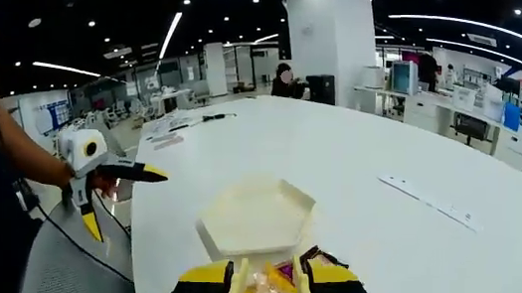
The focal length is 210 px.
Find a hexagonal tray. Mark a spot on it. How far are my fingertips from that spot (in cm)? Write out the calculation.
Where the fingertips would meet: at (287, 257), depth: about 12.8 cm
Hexagonal tray: at (259, 216), depth: about 40.1 cm
Forward = object depth - fingertip depth = 40.1 - 12.8 = 27.3 cm
Right of the fingertips: about -3.3 cm
Down from the fingertips: about 3.0 cm
Distance = sqrt(forward^2 + right^2 + down^2) = sqrt(27.3^2 + (-3.3)^2 + 3.0^2) = 27.7 cm
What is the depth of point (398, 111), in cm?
321.4
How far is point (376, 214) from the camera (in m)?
0.38
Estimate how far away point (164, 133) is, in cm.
104.9
